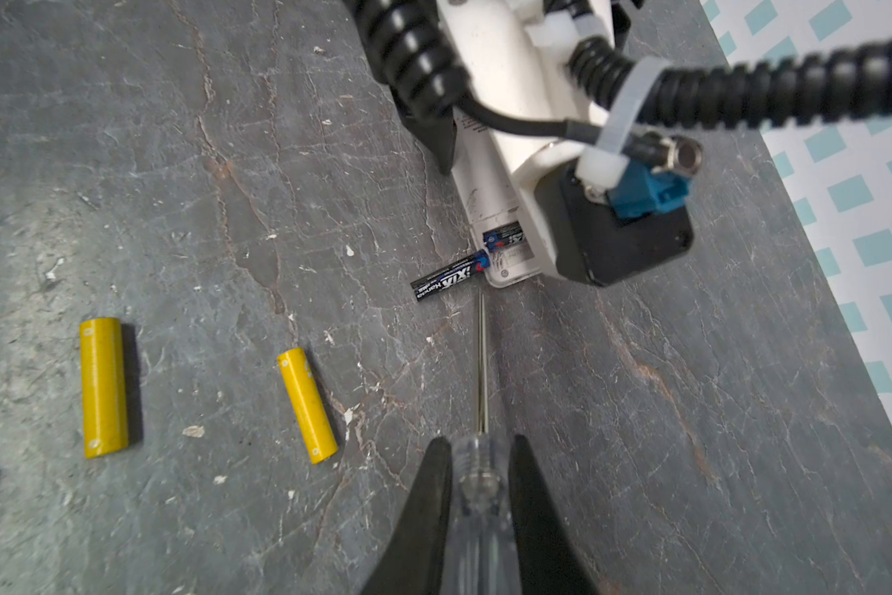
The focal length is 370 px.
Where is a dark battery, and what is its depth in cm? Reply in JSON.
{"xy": [469, 265], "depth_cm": 19.6}
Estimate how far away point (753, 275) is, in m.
0.334
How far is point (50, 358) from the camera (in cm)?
12.7
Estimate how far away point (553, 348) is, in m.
0.216
